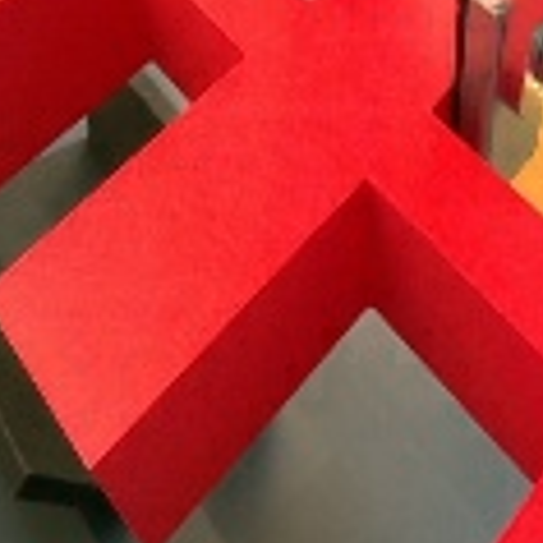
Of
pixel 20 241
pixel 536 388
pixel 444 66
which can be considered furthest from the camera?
pixel 20 241

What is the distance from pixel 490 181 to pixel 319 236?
28mm

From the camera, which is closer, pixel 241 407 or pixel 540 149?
pixel 241 407

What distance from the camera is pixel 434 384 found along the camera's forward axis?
0.827ft

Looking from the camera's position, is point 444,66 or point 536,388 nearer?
point 536,388

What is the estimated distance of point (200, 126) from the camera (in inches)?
4.92

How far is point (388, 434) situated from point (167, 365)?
147 millimetres

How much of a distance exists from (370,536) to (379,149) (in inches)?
5.04

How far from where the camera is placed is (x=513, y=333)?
0.331ft

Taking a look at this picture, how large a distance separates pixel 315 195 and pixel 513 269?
0.032 metres

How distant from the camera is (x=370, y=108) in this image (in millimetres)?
121

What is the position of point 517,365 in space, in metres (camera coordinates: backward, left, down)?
(-0.104, -0.037, 0.011)

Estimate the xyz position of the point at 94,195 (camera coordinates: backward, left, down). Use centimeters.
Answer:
(-12.2, 2.8, -0.9)

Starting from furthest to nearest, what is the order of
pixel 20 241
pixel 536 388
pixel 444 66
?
pixel 20 241
pixel 444 66
pixel 536 388

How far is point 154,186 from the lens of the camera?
12.1 cm

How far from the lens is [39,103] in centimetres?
16.5

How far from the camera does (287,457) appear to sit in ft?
0.766

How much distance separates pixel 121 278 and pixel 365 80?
48 millimetres

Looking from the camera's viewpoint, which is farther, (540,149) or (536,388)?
(540,149)

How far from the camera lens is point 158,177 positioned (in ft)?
0.399

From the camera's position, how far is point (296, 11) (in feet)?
0.438

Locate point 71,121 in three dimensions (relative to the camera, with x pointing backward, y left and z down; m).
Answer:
(-0.173, 0.045, -0.026)
